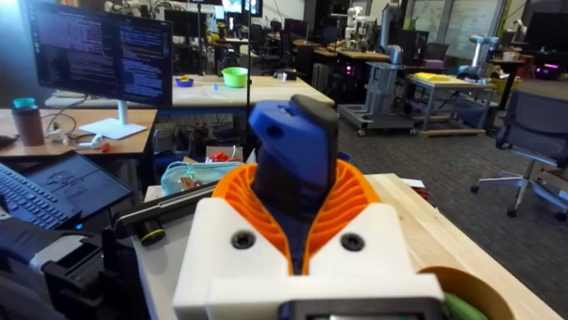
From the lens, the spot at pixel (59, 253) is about 387 mm away.
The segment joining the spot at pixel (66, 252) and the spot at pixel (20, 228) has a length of 90 mm.
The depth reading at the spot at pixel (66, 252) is 389 mm.
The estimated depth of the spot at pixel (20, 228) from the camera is 421 mm.
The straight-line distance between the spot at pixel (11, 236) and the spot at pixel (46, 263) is 82 mm.
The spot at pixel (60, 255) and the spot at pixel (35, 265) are 26 mm apart.
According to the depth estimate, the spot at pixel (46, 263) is 371 mm from the camera.
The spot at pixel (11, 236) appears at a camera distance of 407 mm.
